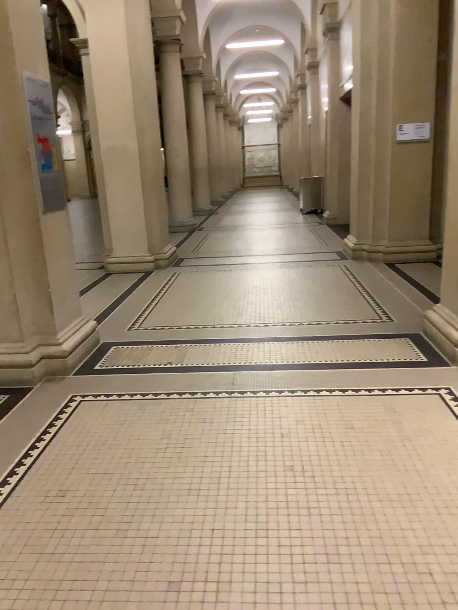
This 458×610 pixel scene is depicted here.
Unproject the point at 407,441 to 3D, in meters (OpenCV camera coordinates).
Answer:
(0.92, 0.73, 2.58)

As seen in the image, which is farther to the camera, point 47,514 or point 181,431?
point 181,431

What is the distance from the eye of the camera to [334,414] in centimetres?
290

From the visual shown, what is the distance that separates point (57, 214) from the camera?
3.83 m

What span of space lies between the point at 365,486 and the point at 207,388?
135 cm

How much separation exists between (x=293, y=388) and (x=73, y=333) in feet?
5.97

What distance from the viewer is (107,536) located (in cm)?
202

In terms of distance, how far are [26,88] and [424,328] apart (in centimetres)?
349

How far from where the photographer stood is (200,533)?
201cm

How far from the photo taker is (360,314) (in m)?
4.64

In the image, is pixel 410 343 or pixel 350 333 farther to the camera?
pixel 350 333

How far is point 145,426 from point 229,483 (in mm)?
751

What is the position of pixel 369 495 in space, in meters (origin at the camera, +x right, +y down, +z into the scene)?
(0.61, 0.85, 2.18)

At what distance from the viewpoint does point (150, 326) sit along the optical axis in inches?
182

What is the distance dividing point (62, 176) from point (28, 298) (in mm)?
1000

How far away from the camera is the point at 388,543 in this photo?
6.24ft

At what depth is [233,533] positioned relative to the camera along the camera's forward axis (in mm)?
1994

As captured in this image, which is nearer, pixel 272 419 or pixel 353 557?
pixel 353 557

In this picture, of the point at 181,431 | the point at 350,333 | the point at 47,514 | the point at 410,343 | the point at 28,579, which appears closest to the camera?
the point at 28,579

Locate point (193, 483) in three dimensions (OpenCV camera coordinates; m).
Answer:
(-0.16, 0.86, 2.34)

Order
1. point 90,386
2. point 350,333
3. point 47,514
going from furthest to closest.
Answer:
point 350,333
point 90,386
point 47,514

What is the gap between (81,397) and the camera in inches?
130

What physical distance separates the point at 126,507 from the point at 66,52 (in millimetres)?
3383
